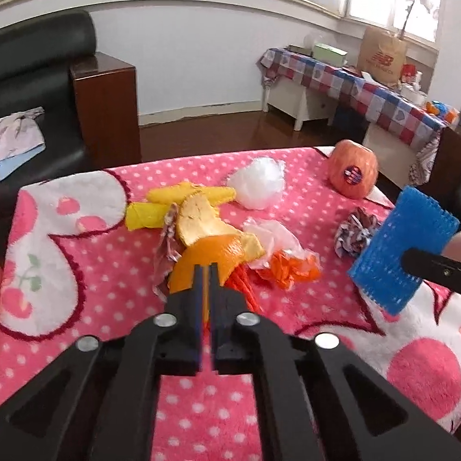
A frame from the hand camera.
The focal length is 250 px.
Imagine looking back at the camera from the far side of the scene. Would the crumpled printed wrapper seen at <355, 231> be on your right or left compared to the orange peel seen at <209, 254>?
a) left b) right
a)

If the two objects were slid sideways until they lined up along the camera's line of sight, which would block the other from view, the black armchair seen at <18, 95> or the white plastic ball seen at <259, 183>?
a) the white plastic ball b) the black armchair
a)

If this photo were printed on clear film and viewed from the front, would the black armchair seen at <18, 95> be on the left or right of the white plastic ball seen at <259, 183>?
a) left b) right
a)

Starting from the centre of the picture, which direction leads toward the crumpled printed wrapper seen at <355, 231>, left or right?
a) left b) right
b)

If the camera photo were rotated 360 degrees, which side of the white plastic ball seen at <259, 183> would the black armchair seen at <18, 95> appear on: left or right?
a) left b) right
a)

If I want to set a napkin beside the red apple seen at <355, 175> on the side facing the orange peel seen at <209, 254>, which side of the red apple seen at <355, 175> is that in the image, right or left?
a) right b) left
b)

